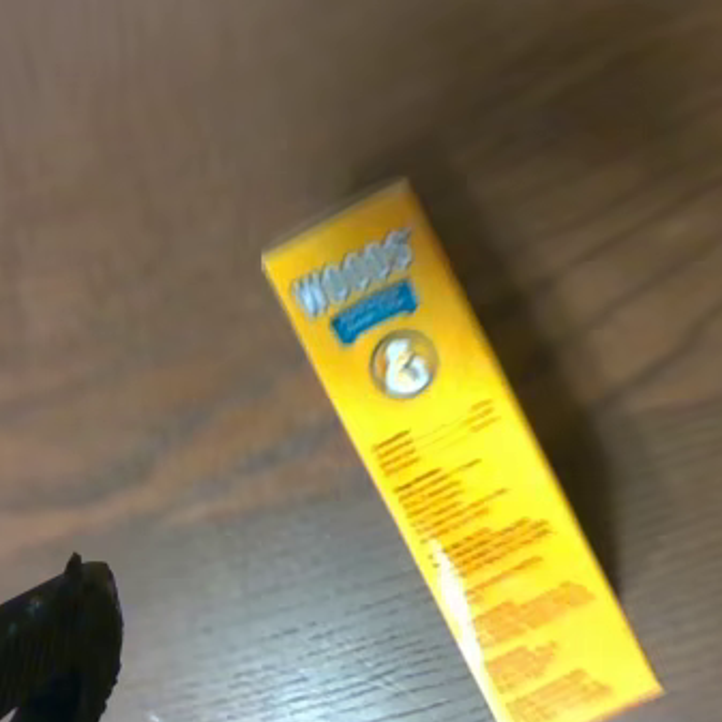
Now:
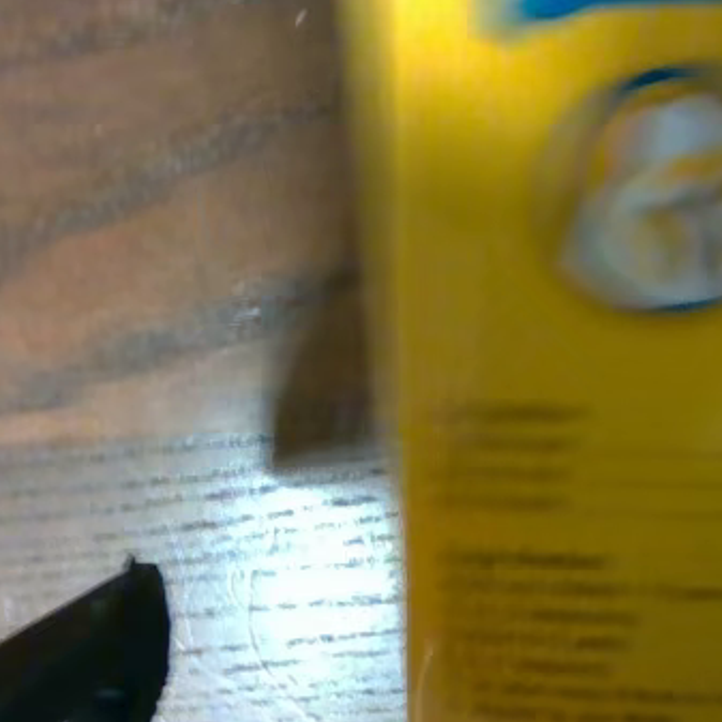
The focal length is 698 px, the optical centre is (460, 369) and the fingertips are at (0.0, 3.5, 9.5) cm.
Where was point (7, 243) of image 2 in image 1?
[189, 417]
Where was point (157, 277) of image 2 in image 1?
[266, 423]
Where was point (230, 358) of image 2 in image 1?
[306, 456]
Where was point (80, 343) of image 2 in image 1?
[230, 460]
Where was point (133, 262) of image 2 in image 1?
[254, 417]
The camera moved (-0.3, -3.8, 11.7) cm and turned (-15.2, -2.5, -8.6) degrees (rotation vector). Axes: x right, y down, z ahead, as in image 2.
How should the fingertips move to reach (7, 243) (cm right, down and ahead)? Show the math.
Same point in image 1: (189, 417)
Lens distortion: small
With the camera's turn undone = (189, 417) rotated by (15.2, 2.5, 8.6) degrees = (227, 192)
Disparity in x = 227 - 7 = 220 px
Pixels from centre = 227 - 460 = -233 px
Depth = (focal length * move right - pixels from centre * move ahead) / disparity = (698 * (-0.3) - (-233) * 11.7) / 220 = (-209.4 - (-2726.1)) / 220 = 2516.7 / 220 = 11.4 cm
Right of the camera = (x - centre x) * depth / focal length = (7 - 460) * 11.4 / 698 = -7.4 cm
Down from the camera = (y - centre y) * depth / focal length = (243 - 369) * 11.4 / 698 = -2.1 cm
Offset = (right, down, depth) - fingertips = (-7.4, -2.1, 11.4) - (0.0, 3.5, 9.5) = (-7.4, -5.6, 1.9) cm
Between the fingers? no
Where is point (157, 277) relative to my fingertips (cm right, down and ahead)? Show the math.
Same point in image 1: (266, 423)
Lens distortion: small
With the camera's turn undone = (266, 423) rotated by (15.2, 2.5, 8.6) degrees = (303, 209)
Disparity in x = 303 - 157 = 146 px
Pixels from centre = 303 - 460 = -157 px
Depth = (focal length * move right - pixels from centre * move ahead) / disparity = (698 * (-0.3) - (-157) * 11.7) / 146 = (-209.4 - (-1836.9)) / 146 = 1627.5 / 146 = 11.1 cm
Right of the camera = (x - centre x) * depth / focal length = (157 - 460) * 11.1 / 698 = -4.8 cm
Down from the camera = (y - centre y) * depth / focal length = (277 - 369) * 11.1 / 698 = -1.5 cm
Offset = (right, down, depth) - fingertips = (-4.8, -1.5, 11.1) - (0.0, 3.5, 9.5) = (-4.8, -5.0, 1.6) cm
Between the fingers? no
